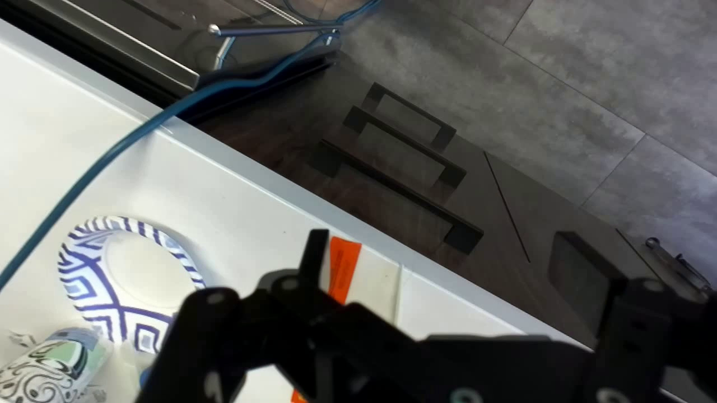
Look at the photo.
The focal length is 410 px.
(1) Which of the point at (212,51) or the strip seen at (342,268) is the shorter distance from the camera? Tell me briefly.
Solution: The closer one is the strip seen at (342,268).
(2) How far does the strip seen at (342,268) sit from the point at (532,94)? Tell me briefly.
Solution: About 95.7 cm apart.
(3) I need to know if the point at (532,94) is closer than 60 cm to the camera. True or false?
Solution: false
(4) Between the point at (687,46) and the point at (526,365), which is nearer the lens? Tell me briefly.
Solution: The point at (526,365) is closest.
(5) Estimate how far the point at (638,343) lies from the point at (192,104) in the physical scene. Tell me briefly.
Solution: Just about 39.0 cm.
